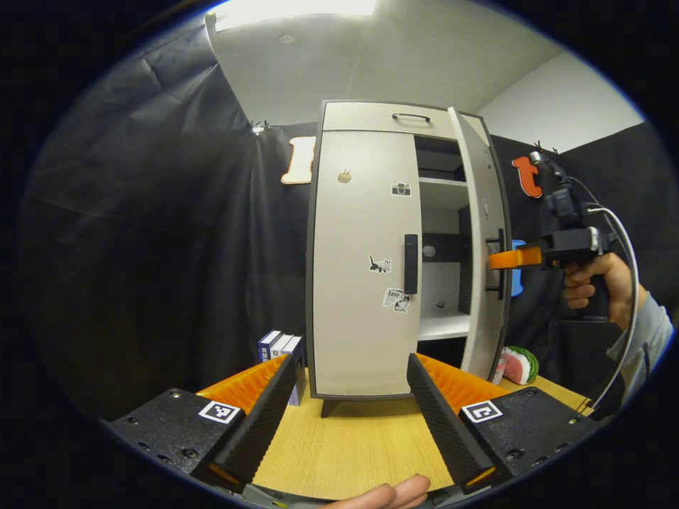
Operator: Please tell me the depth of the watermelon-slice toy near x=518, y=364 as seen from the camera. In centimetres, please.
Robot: The distance from the camera to the watermelon-slice toy near x=518, y=364 is 53.4 centimetres.
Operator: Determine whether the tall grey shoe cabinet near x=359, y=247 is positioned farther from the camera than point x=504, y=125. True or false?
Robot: False
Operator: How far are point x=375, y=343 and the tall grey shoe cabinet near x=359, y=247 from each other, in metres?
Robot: Straight-line distance, point x=375, y=343 to the tall grey shoe cabinet near x=359, y=247: 0.264 metres.
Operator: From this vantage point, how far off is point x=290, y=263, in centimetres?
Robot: Relative to the camera, point x=290, y=263 sits at a depth of 98.8 centimetres.
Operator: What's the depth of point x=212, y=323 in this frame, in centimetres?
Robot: Point x=212, y=323 appears at a camera distance of 70.5 centimetres.
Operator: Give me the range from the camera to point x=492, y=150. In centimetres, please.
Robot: The depth of point x=492, y=150 is 48.7 centimetres.
